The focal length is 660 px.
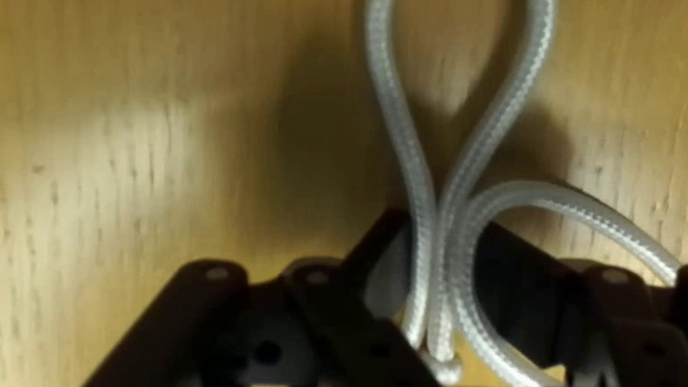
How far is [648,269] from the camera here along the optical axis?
0.571ft

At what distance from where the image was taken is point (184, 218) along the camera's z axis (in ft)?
0.53

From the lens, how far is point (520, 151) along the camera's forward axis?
6.46 inches

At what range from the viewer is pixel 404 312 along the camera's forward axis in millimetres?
171

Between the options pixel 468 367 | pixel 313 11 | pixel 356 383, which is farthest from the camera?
pixel 468 367

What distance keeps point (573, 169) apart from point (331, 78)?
6.5cm

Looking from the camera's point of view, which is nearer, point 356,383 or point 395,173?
point 356,383

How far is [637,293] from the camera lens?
0.12 metres

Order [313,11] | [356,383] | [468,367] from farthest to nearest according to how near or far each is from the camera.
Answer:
[468,367], [313,11], [356,383]

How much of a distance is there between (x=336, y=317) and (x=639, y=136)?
0.327 ft

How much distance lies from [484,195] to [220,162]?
64mm

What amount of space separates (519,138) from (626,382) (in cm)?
7.9

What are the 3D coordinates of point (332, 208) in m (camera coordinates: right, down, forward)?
(-0.003, 0.004, 0.165)

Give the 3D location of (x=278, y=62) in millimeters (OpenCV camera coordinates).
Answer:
(-15, -31, 150)

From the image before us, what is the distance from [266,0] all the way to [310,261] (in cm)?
5.9

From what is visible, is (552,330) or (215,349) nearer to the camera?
(215,349)

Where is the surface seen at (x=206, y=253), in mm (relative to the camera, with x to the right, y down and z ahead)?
(-35, 15, 167)

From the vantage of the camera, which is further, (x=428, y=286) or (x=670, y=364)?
(x=428, y=286)

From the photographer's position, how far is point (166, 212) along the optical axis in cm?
16.2

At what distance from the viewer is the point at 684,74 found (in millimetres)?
160

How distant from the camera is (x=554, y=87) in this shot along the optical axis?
15.9 cm

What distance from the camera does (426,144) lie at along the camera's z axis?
161 mm

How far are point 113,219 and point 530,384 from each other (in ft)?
0.36
